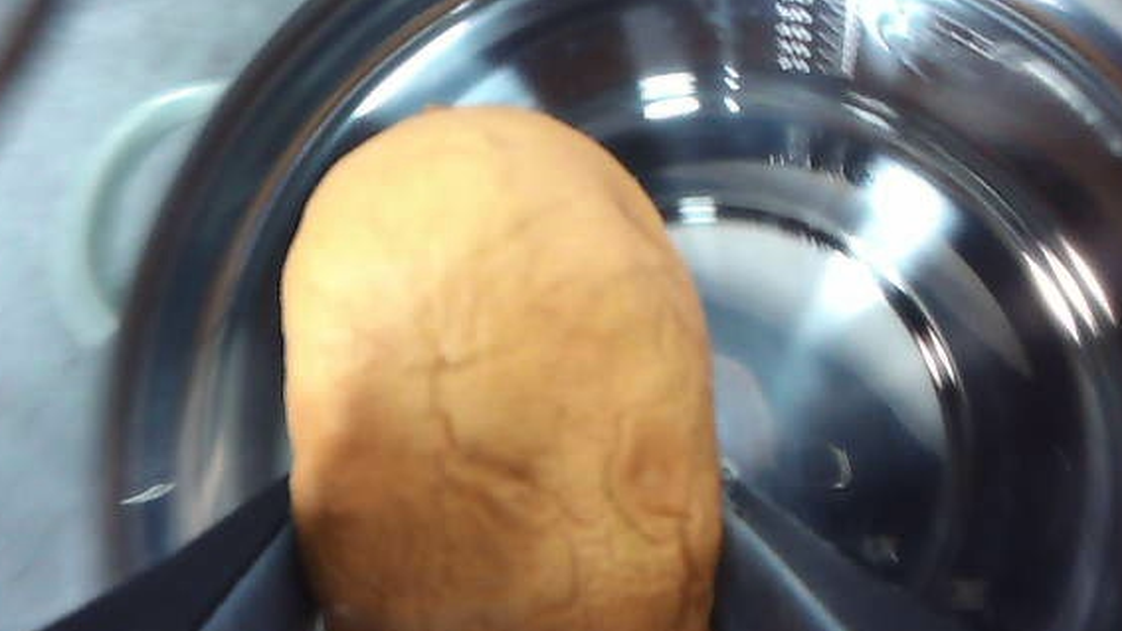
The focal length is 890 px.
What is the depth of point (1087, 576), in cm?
19.8
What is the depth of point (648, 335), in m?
0.095
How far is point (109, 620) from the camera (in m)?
0.083
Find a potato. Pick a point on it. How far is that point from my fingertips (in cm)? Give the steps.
Where the fingertips would meet: pixel (531, 523), depth ≈ 12.3 cm
Potato: pixel (497, 451), depth ≈ 9.3 cm
Forward = object depth − fingertip depth = 9.3 − 12.3 = -3.0 cm
Right of the fingertips ≈ -0.4 cm
Down from the fingertips ≈ -1.5 cm
Total distance = √(forward² + right² + down²) = √((-3.0)² + (-0.4)² + (-1.5)²) = 3.4 cm
